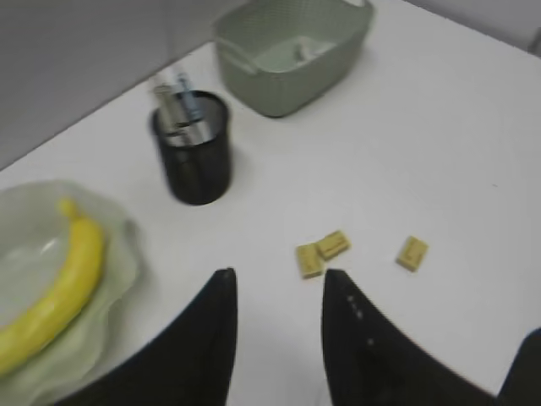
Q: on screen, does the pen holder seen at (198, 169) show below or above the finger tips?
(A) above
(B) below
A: A
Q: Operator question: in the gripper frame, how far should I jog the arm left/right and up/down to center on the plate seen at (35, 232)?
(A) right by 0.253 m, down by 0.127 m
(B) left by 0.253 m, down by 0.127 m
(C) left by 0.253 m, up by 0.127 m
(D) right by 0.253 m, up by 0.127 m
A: B
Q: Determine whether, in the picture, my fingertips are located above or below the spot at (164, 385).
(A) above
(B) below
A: A
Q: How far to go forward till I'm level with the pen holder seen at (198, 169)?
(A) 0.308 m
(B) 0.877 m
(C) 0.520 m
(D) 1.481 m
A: A
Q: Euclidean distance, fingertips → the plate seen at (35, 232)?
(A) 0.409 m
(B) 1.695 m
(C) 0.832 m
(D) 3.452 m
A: A
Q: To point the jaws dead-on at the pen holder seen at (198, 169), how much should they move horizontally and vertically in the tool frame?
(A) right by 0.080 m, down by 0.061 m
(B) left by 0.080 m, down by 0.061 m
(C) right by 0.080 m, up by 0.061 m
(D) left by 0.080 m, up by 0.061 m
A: B
